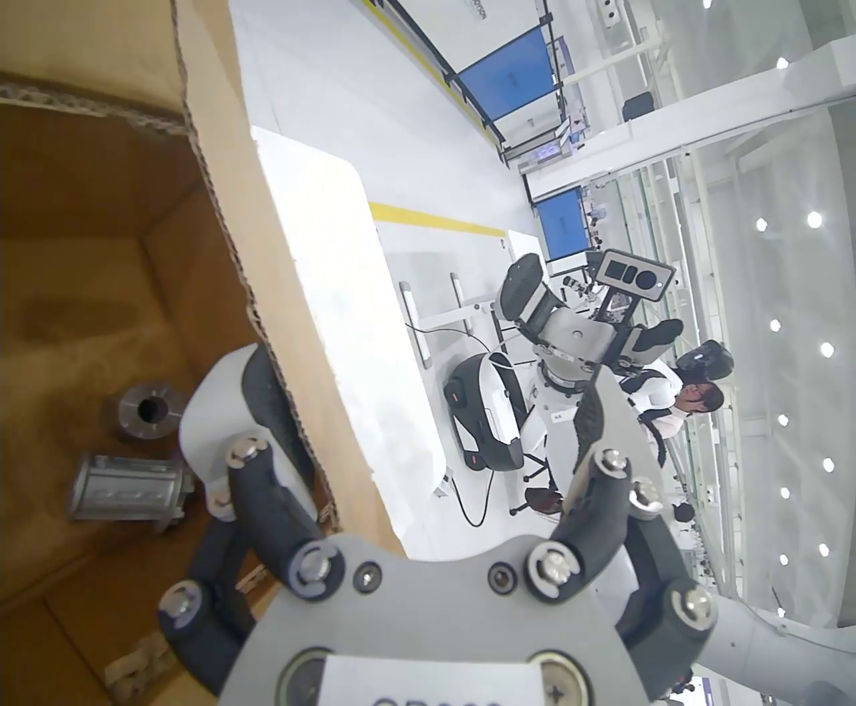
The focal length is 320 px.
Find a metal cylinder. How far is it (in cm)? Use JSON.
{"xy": [111, 489], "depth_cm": 18.1}
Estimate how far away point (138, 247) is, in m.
0.245
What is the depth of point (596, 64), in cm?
425.6
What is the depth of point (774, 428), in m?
4.773
